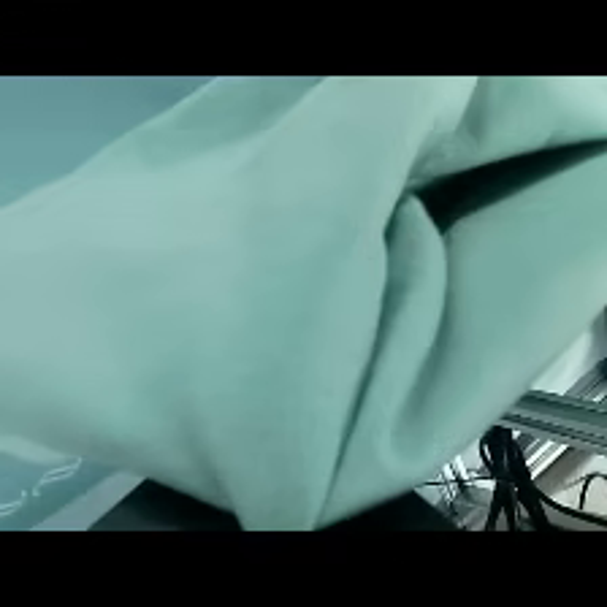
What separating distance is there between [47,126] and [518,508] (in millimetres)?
436

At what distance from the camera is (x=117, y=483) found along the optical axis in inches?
15.30

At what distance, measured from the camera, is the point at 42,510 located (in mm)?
368

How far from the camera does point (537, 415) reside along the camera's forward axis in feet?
1.759

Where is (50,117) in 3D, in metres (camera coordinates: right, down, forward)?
(-0.132, -0.112, 0.370)

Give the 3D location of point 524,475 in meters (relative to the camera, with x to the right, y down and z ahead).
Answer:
(0.194, 0.130, 0.523)

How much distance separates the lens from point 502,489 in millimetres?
513

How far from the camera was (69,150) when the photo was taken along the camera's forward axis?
1.227 feet

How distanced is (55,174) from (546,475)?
0.459 meters

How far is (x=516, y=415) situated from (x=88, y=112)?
0.402 meters

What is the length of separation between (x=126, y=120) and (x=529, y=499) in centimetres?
41.1

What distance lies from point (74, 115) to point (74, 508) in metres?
0.228

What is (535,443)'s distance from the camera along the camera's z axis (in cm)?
55.4

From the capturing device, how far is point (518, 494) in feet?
1.696

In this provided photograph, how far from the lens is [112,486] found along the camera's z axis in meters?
0.387

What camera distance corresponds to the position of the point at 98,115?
38.3 centimetres

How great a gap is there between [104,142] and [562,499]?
478mm

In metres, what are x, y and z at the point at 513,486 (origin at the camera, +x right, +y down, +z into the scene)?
(0.181, 0.136, 0.511)
